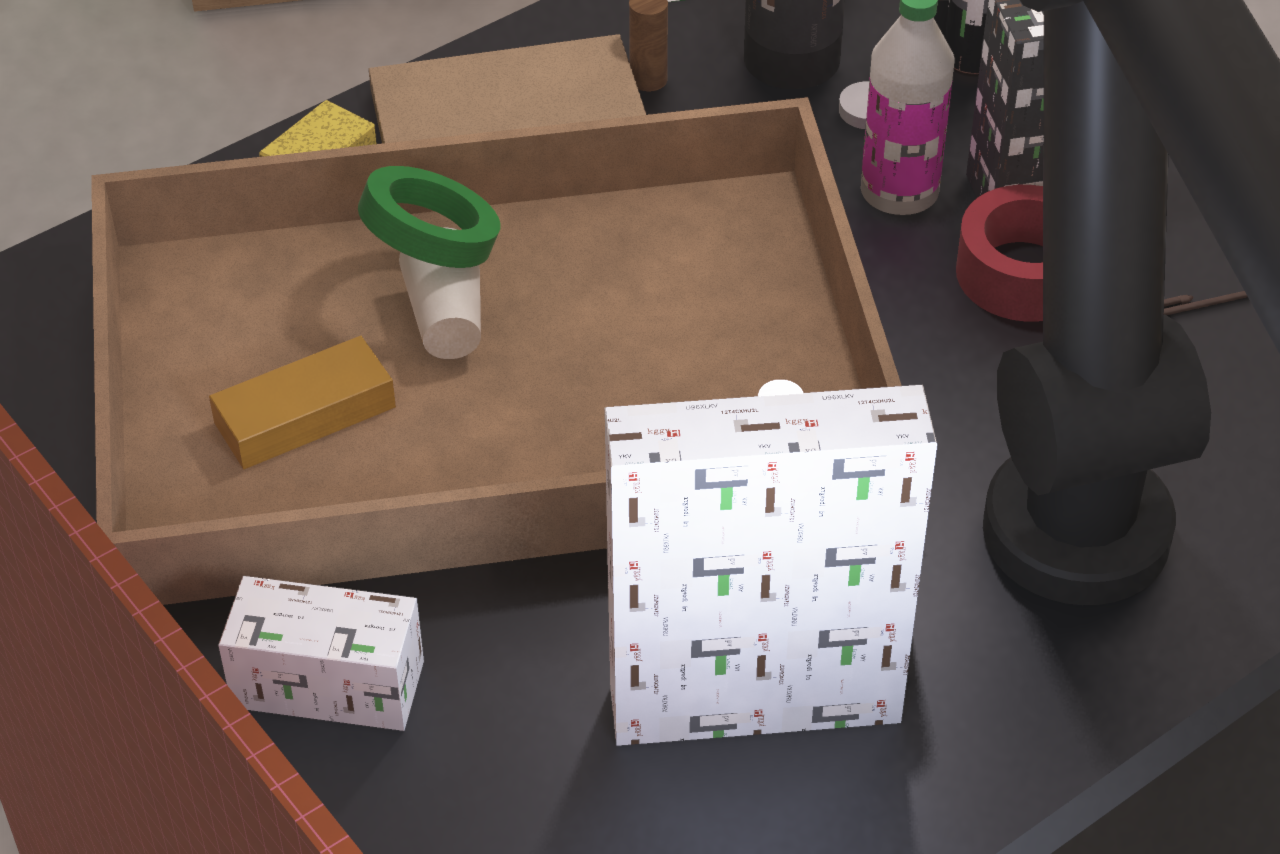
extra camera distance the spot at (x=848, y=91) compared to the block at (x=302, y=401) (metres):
0.28
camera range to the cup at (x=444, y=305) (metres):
1.91
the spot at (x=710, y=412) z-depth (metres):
1.51
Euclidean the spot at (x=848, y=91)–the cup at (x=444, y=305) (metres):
0.47
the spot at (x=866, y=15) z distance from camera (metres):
2.25
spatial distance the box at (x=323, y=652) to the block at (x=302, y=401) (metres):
0.28
